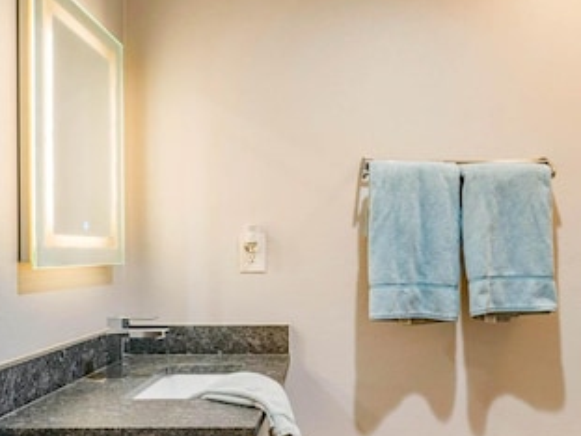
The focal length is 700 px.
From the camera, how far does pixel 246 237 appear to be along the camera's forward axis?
2370 mm

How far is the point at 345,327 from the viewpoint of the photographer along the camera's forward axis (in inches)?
92.2

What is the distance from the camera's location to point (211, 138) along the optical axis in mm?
2410

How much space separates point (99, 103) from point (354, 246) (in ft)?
2.98

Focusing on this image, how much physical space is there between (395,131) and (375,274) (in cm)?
51

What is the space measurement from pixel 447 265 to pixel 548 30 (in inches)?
34.6

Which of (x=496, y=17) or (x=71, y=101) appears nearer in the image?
(x=71, y=101)

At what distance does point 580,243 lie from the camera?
232 centimetres

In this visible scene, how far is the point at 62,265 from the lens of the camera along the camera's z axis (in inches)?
69.8

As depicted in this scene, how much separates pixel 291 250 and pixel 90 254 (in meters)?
0.68

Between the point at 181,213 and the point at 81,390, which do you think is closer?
the point at 81,390

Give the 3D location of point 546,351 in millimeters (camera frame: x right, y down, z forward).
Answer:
(866, 450, 2301)

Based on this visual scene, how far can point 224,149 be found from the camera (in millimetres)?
2404

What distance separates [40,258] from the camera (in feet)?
5.47

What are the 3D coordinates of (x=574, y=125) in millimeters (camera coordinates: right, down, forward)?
(958, -310, 2332)

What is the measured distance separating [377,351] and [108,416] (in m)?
1.06

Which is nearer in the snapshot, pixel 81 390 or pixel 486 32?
pixel 81 390

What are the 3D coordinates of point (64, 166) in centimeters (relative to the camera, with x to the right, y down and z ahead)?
(-57, -13, 184)

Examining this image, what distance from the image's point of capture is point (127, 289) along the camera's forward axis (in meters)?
2.39

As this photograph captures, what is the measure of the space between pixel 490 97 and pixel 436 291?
692 millimetres

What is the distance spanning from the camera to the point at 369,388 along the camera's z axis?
91.5 inches
